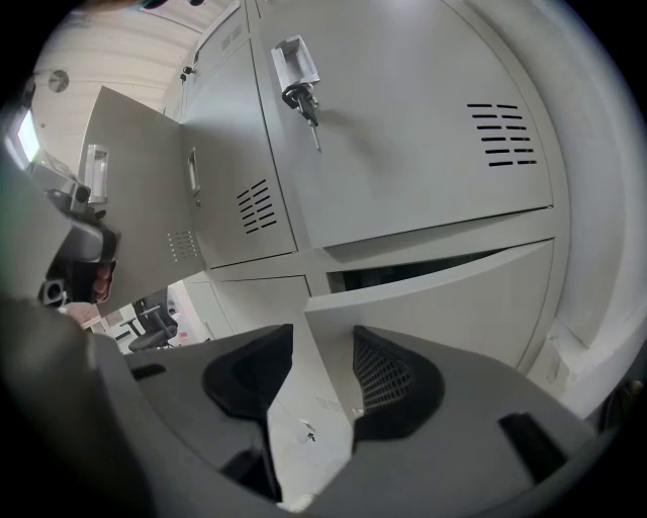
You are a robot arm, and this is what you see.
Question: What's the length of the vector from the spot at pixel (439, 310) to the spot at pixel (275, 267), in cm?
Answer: approx. 19.8cm

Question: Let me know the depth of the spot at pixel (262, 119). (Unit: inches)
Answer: approx. 6.1in

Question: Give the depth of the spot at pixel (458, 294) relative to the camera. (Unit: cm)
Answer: approx. 9.7cm

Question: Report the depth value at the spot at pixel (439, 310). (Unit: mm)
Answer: approx. 100mm

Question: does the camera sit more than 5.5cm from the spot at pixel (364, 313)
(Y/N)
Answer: Y

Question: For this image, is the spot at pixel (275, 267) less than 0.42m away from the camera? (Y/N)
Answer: Y

